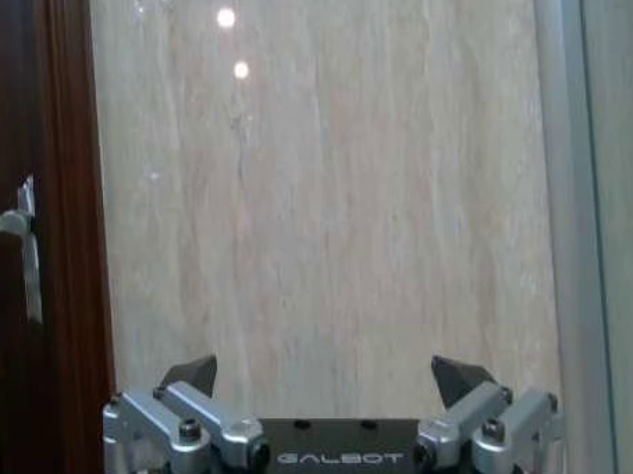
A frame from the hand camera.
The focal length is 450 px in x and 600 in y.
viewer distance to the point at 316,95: 52 cm.
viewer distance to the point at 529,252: 55 cm.
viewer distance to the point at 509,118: 54 cm.
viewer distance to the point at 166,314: 50 cm.
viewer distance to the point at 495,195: 54 cm.
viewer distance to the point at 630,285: 54 cm.
